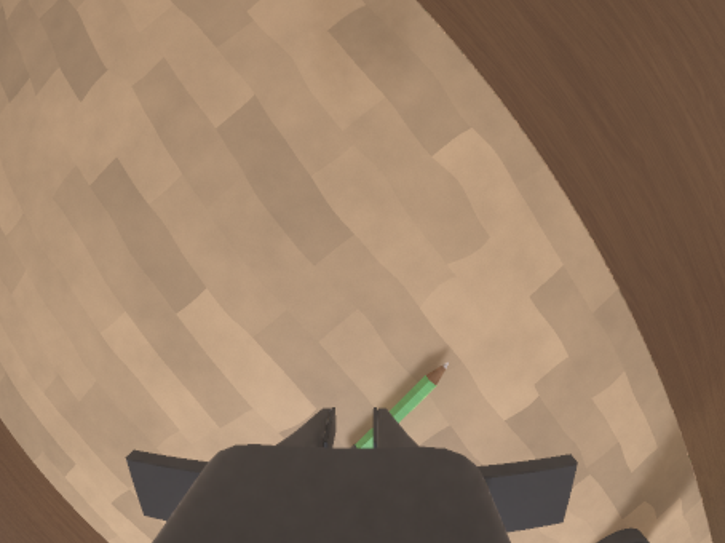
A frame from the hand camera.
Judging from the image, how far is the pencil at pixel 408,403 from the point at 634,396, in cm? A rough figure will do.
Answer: 19 cm
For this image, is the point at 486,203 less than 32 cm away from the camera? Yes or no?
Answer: Yes
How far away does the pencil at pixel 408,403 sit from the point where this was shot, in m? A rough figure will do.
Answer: 0.24 m
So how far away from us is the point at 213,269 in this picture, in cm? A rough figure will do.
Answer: 24 cm
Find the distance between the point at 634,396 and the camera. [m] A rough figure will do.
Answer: 0.26 m
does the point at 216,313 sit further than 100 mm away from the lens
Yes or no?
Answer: Yes
